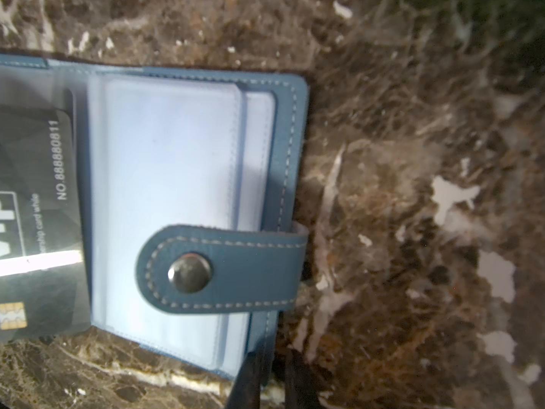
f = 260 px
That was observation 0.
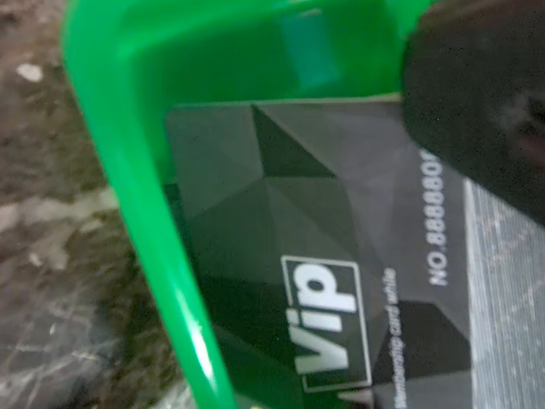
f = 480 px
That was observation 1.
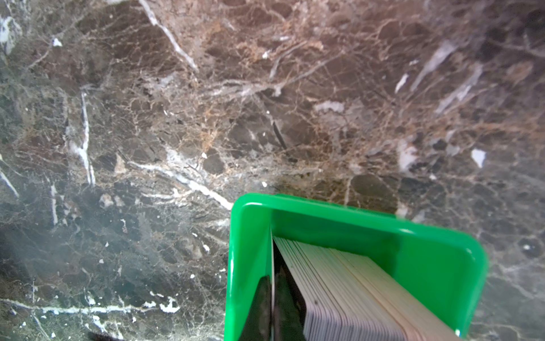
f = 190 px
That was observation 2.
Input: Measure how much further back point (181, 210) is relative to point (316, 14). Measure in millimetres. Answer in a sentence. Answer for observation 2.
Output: My estimate is 44 mm.
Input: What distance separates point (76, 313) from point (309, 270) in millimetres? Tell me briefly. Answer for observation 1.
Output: Around 46 mm, point to point.
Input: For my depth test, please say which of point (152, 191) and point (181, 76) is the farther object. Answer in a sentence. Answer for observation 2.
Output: Point (152, 191) sits farther back.
